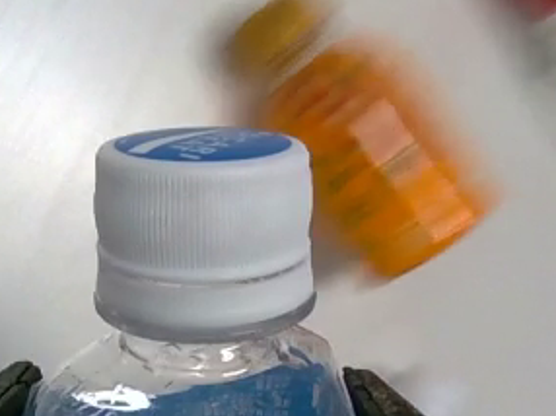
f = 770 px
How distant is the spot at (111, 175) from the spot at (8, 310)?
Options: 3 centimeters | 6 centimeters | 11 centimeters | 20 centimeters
20 centimeters
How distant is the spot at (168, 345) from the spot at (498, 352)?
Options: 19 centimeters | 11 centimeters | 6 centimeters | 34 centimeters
34 centimeters
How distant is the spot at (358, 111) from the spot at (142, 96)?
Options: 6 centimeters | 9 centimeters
9 centimeters
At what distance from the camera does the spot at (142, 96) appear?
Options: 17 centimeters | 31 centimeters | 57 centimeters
31 centimeters
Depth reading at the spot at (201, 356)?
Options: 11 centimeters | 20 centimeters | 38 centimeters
11 centimeters
